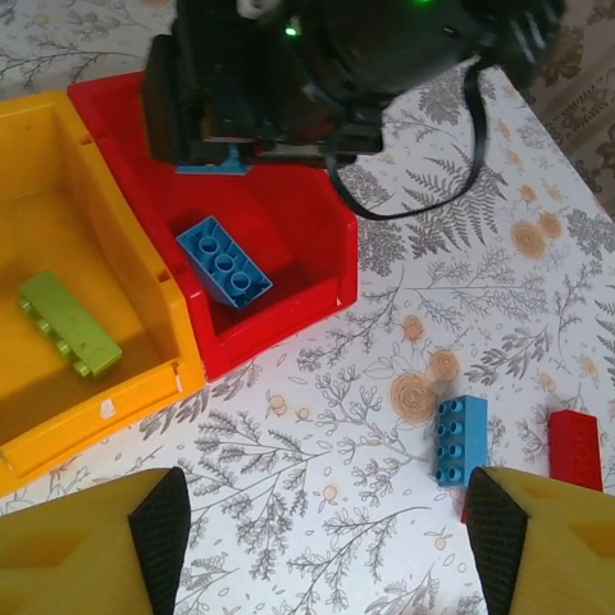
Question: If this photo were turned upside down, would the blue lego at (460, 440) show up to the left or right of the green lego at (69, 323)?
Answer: Left.

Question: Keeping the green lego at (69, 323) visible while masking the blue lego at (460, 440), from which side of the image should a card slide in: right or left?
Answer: Right.

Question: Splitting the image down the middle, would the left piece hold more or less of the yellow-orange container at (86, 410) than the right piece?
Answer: More.

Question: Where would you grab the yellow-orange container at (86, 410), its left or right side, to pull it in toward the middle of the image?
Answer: Right.

